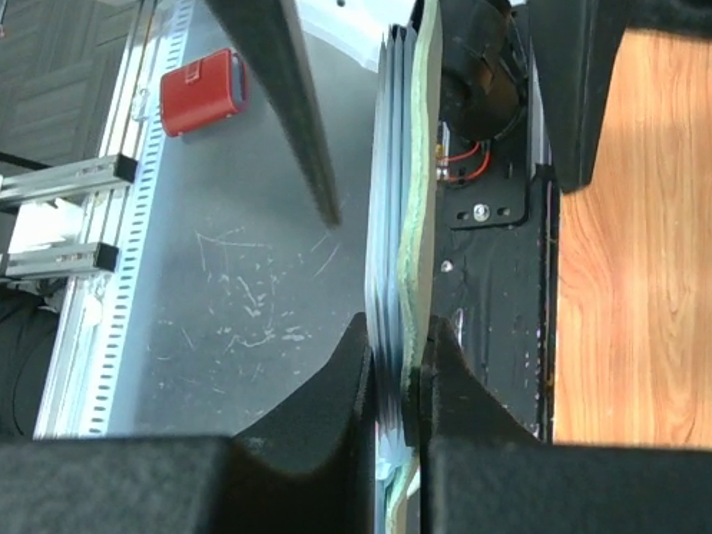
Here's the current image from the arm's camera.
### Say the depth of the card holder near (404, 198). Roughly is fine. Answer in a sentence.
I'd estimate 122 millimetres.

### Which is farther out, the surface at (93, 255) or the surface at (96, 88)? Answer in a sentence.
It would be the surface at (96, 88).

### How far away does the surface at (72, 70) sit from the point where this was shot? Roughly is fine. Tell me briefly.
Estimated at 2669 millimetres.

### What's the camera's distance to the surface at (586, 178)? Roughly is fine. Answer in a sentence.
I'd estimate 168 millimetres.

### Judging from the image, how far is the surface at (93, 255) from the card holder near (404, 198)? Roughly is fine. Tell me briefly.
Approximately 679 millimetres.

